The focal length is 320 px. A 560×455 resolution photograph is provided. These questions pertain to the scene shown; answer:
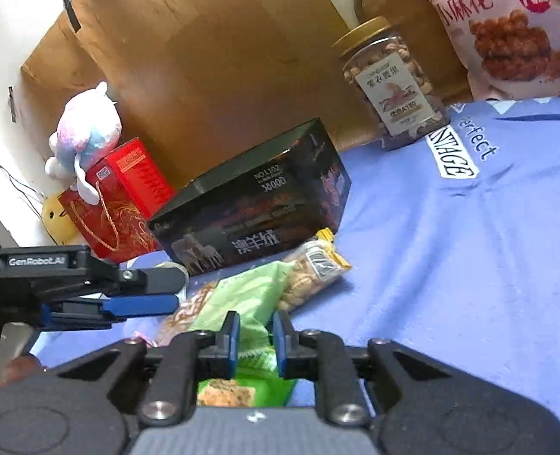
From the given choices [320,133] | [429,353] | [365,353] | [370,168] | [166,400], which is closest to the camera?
[166,400]

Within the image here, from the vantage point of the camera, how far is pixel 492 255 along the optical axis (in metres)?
0.15

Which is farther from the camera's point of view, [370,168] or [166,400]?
[370,168]

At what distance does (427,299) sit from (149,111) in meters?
0.55

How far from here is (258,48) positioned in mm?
429

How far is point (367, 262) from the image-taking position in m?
0.22

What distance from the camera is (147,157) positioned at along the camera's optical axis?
54.9cm

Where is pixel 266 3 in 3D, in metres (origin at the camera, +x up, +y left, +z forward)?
(0.323, 0.013, 0.381)

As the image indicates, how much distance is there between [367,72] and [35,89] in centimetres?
70.4

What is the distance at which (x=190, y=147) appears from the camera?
0.56m

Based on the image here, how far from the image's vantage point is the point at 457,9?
269 mm

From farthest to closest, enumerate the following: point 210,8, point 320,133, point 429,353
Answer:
1. point 210,8
2. point 320,133
3. point 429,353

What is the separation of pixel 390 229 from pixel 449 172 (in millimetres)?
75

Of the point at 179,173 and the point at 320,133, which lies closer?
the point at 320,133

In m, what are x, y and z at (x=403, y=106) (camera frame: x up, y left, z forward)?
(0.143, -0.147, 0.341)

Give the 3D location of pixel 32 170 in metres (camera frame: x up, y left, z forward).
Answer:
(0.174, 0.687, 0.696)

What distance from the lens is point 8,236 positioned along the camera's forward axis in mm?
660

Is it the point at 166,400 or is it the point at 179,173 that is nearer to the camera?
the point at 166,400

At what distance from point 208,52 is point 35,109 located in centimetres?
48.5

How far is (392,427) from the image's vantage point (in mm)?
49

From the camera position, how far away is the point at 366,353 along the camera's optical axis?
0.285 ft

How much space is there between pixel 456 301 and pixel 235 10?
1.516 feet

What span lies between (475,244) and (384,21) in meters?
0.30
